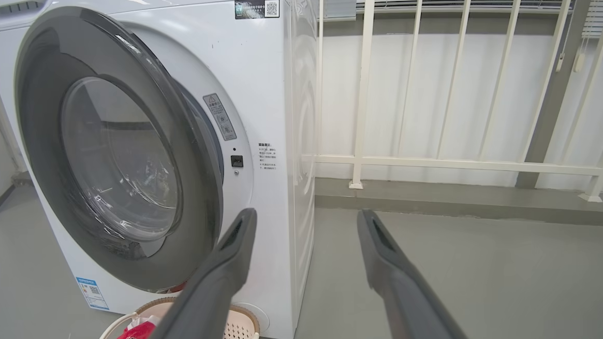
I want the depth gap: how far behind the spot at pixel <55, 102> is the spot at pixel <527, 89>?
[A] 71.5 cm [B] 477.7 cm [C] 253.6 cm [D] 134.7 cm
A
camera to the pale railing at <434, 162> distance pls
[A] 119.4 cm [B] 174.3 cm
A
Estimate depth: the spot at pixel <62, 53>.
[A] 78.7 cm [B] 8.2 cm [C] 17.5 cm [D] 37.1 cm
D
